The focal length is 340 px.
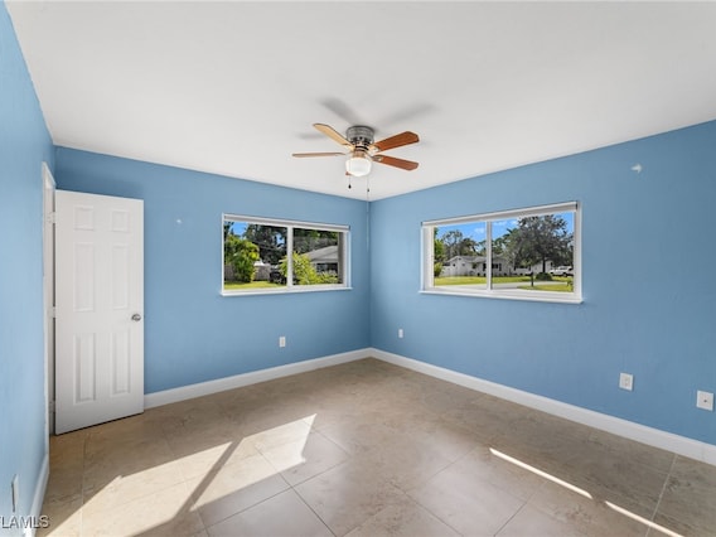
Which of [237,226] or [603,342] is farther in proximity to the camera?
[237,226]

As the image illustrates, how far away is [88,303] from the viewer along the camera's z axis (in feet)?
9.65

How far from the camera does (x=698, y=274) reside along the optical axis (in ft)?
7.74

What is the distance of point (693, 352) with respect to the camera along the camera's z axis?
7.81ft

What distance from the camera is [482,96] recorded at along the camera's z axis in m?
2.04

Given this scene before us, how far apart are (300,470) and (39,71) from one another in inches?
109

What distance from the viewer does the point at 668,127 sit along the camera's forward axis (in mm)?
2427

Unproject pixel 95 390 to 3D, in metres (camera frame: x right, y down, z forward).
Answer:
(-2.26, 1.05, 2.97)

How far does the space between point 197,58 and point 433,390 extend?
11.6 feet

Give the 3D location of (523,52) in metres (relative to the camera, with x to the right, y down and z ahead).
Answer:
(0.80, -1.04, 1.62)

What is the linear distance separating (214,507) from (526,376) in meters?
2.85

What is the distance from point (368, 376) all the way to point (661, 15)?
12.7ft

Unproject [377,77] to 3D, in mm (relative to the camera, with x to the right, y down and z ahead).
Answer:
(108, -1042, 1848)

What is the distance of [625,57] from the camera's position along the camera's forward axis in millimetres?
1642

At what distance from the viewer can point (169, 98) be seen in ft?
6.97

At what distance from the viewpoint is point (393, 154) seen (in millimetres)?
3110

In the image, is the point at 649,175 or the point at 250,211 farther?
the point at 250,211

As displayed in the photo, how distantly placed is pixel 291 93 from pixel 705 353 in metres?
3.30

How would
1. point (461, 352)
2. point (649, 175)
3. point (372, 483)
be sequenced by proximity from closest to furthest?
1. point (372, 483)
2. point (649, 175)
3. point (461, 352)

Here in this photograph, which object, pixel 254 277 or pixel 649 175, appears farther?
pixel 254 277

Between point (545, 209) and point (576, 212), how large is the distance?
0.92 ft

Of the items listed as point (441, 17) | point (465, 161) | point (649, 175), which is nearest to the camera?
point (441, 17)

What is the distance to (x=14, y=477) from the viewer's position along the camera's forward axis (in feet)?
4.80
